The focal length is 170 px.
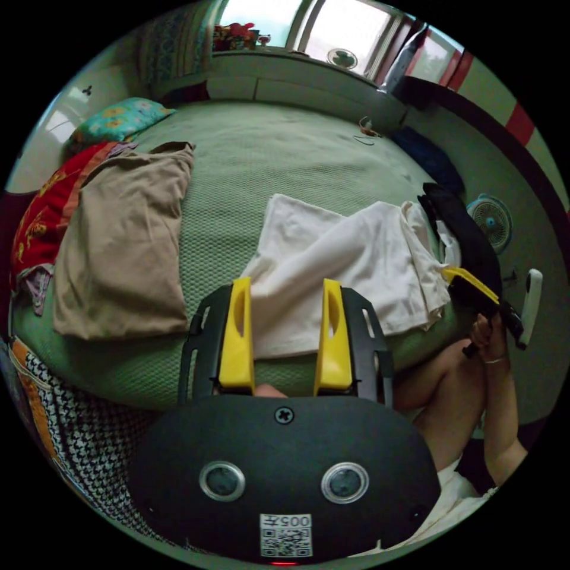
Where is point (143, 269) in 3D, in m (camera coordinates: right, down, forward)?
(-0.181, -0.024, 0.162)

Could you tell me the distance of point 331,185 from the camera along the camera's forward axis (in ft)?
1.18

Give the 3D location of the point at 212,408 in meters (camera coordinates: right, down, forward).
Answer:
(-0.027, 0.042, 0.047)

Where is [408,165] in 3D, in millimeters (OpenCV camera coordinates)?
(711, -730, 663)

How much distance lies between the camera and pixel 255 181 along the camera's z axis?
0.30 metres

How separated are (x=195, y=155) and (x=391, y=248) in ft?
1.71

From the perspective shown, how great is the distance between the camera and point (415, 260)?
306 mm

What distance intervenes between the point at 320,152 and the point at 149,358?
0.65 meters

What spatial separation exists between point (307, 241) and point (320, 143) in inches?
19.38

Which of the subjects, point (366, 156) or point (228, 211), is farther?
point (366, 156)

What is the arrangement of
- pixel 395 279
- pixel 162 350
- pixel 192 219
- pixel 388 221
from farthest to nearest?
1. pixel 388 221
2. pixel 395 279
3. pixel 192 219
4. pixel 162 350

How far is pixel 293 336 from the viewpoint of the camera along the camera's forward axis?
0.21 meters

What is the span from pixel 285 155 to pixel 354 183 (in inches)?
8.03

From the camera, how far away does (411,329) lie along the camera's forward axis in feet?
0.82

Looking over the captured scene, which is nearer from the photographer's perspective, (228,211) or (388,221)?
(228,211)

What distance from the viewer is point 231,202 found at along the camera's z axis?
0.871ft

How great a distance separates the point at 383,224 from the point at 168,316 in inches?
16.89

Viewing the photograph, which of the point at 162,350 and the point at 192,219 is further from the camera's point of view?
the point at 192,219

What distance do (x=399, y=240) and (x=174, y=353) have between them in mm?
473

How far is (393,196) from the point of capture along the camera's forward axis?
1.332 feet

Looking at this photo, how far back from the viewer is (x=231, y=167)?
0.30 m

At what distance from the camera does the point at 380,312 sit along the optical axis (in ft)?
0.80

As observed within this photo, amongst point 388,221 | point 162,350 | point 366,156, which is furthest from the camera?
point 366,156
